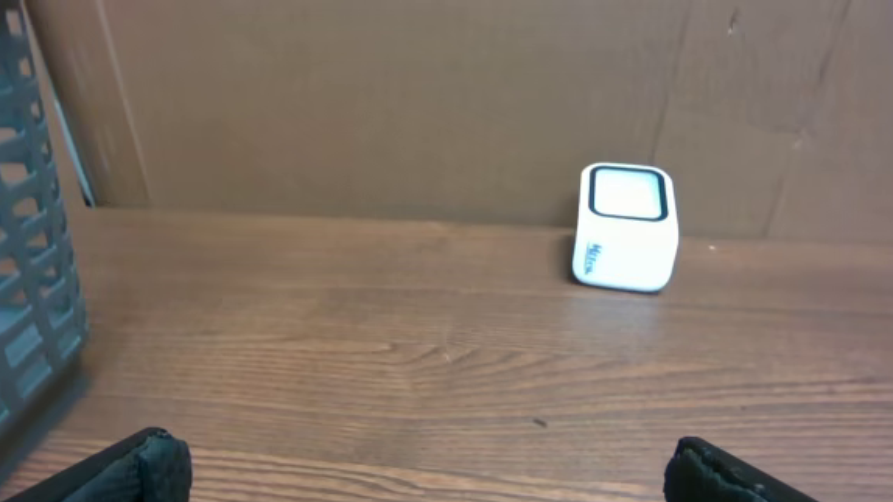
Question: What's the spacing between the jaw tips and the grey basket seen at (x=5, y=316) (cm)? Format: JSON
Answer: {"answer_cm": 29.3}

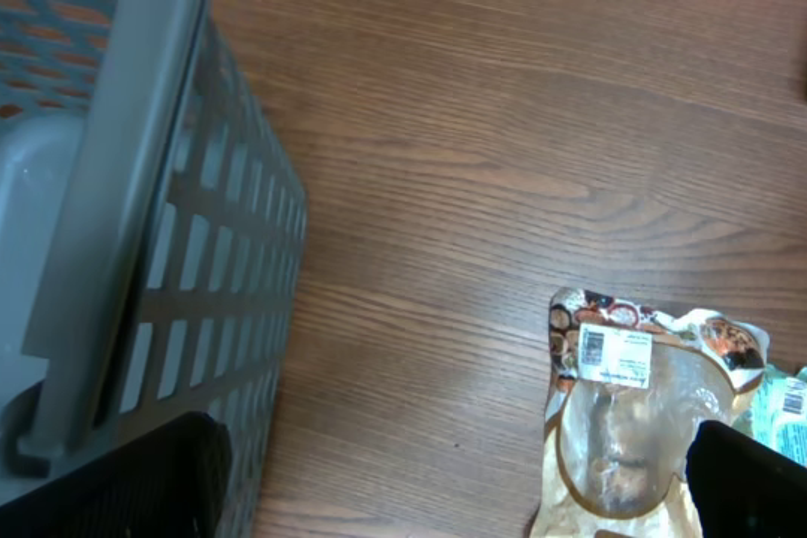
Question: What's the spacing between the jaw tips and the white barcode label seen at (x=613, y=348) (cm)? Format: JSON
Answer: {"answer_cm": 27.0}

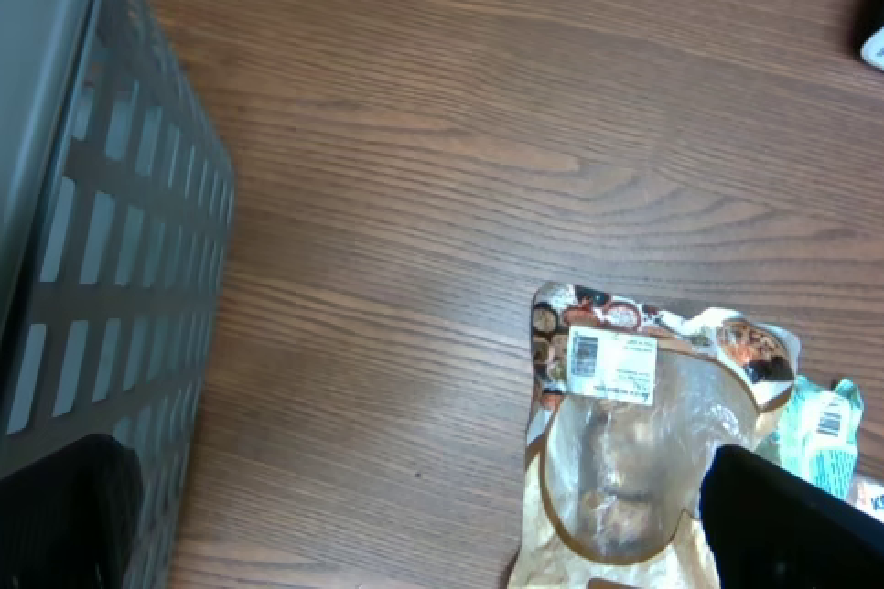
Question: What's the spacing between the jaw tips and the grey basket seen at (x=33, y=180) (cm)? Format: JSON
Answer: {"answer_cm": 8.0}

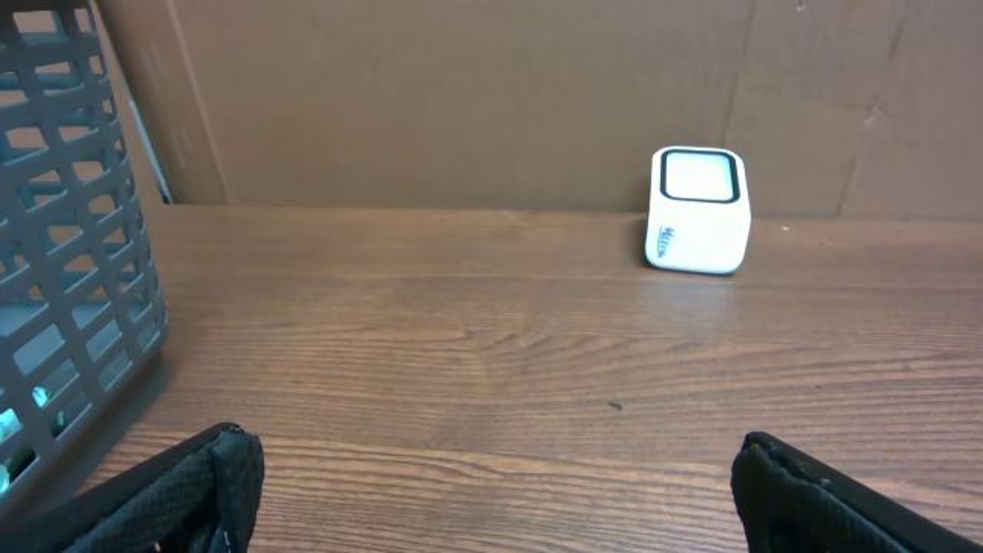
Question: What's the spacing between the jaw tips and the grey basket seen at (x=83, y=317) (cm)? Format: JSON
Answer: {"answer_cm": 29.6}

